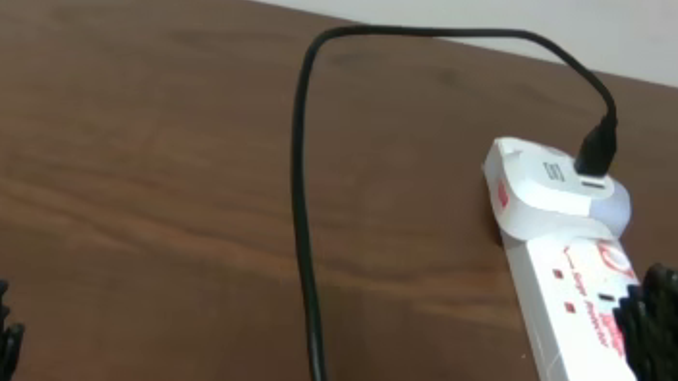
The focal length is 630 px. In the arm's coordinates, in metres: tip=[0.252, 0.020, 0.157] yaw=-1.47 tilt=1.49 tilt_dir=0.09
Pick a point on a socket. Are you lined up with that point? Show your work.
Socket: at (570, 322)
Going straight down, the gripper lands: below the image
Offset right in the image ≈ 0.149 m
Offset up in the image ≈ 0.145 m
Image right, in the arm's axes = (cos(yaw), sin(yaw)) = (cos(-1.47), sin(-1.47)) = (0.101, -0.995)
Image up, in the arm's axes = (-sin(yaw), cos(yaw)) = (0.995, 0.101)
Move = offset right × image right + offset up × image up = 0.149 × (0.101, -0.995) + 0.145 × (0.995, 0.101) = (0.159, -0.134) m
New position = tip + move = (0.252, 0.020) + (0.159, -0.134) = (0.411, -0.114) m
Distance to move = √(0.159² + (-0.134)²) = 0.208 m
Lined up (within 0.02 m)? 0.208 ≥ 0.02, so no
